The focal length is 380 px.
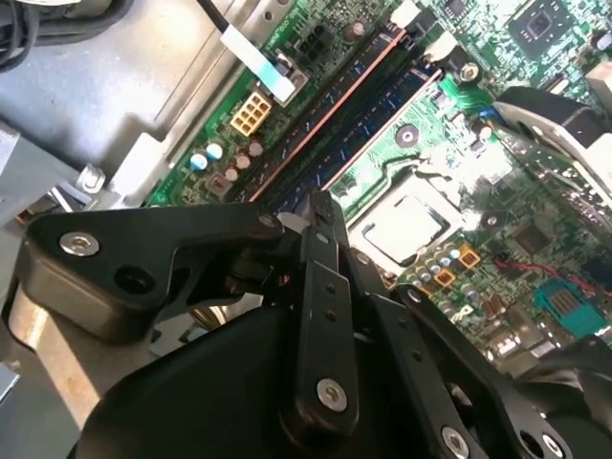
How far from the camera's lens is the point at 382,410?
7.3cm

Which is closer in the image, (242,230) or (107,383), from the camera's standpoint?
(107,383)

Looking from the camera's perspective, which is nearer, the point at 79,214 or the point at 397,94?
the point at 79,214

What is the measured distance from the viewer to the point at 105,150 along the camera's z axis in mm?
205

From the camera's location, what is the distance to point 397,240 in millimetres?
217

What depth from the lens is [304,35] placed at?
0.17 m

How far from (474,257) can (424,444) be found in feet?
0.60

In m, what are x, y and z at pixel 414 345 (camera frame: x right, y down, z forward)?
(0.025, 0.027, 0.086)

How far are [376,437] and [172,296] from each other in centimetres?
5.6

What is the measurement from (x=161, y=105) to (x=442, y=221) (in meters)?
0.16

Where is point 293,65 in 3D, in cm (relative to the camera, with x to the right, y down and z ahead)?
(-0.5, -7.2, 16.7)

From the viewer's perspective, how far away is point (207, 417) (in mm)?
57

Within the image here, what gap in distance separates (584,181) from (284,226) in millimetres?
107

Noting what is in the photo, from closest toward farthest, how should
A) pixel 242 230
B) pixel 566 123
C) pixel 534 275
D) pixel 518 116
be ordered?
pixel 242 230 < pixel 566 123 < pixel 518 116 < pixel 534 275

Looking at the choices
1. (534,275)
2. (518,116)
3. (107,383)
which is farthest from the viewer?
(534,275)

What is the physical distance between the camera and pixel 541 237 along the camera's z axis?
0.23 meters

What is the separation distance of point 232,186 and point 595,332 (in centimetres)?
22.1

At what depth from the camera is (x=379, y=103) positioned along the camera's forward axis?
16.6cm

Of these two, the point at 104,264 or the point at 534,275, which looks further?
the point at 534,275

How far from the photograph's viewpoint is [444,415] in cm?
6.9

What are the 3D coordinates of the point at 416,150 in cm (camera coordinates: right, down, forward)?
(5.7, -4.0, 19.5)

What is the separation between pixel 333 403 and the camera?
0.06 meters

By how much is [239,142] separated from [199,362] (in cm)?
13.8
